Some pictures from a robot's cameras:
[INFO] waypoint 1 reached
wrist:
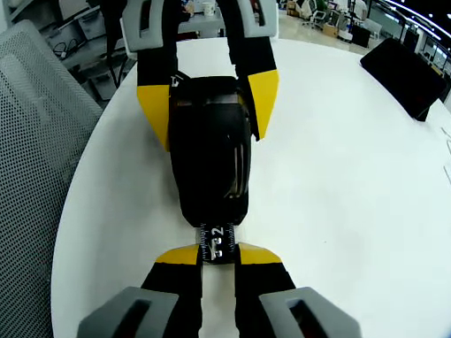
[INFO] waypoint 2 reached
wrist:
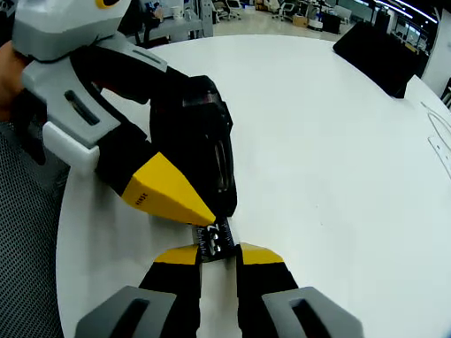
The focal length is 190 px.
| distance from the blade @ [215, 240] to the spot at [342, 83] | 33.0 cm |
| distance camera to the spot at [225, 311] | 10.0 cm |
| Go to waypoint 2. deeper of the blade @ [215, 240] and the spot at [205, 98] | The blade @ [215, 240] |
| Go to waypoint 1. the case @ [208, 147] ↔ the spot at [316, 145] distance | 14.2 cm |
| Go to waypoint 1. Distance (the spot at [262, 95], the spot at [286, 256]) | 11.3 cm |
